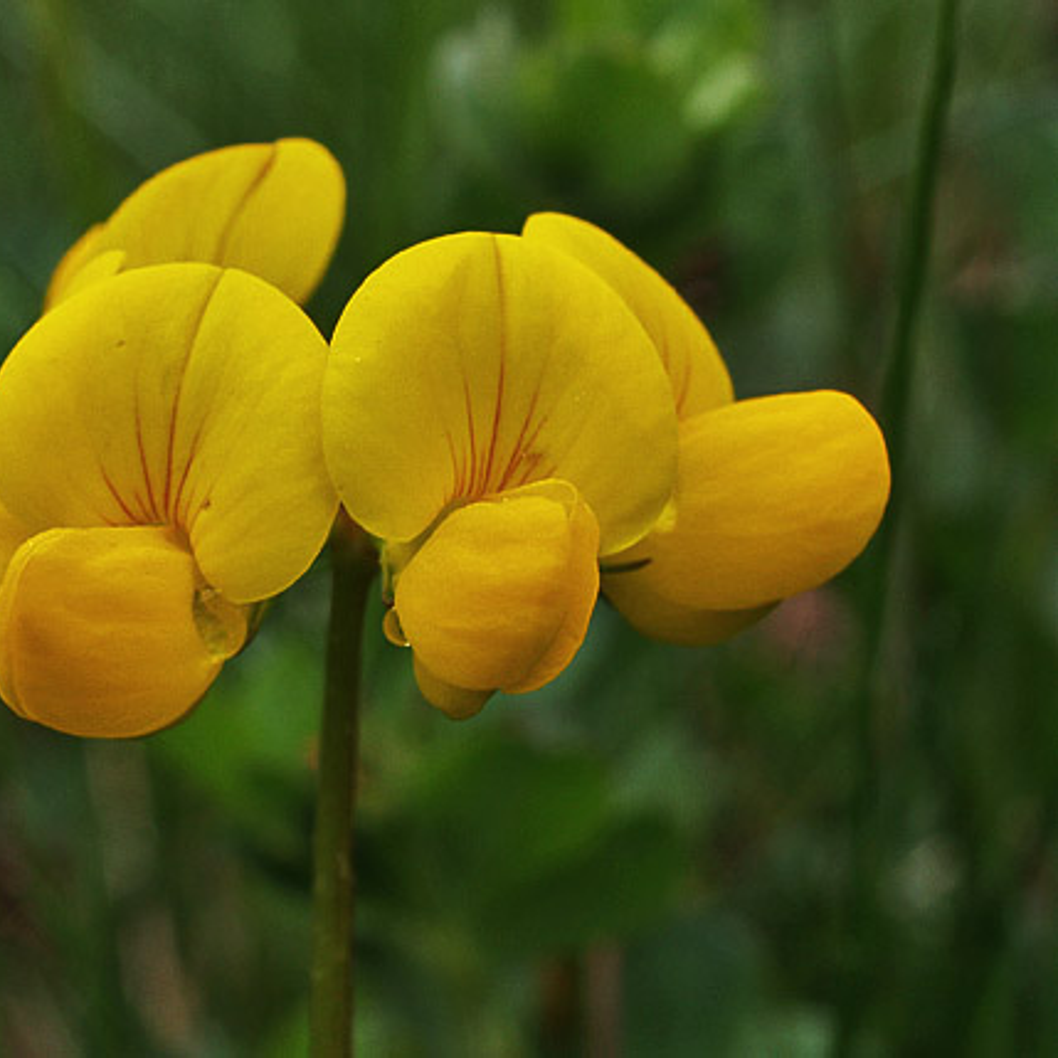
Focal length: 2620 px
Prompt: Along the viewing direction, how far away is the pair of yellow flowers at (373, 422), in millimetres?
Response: Seen from the camera, the pair of yellow flowers at (373, 422) lies at a depth of 77 millimetres.

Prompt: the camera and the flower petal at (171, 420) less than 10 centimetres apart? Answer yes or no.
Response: yes

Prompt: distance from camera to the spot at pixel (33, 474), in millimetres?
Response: The range from the camera to the spot at pixel (33, 474) is 79 millimetres.

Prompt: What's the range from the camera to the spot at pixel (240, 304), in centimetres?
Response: The distance from the camera to the spot at pixel (240, 304) is 7.8 centimetres.

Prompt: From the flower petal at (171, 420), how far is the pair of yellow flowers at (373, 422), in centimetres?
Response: The actual distance between the flower petal at (171, 420) and the pair of yellow flowers at (373, 422) is close to 0.7 centimetres.

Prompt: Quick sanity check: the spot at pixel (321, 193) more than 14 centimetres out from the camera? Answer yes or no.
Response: no

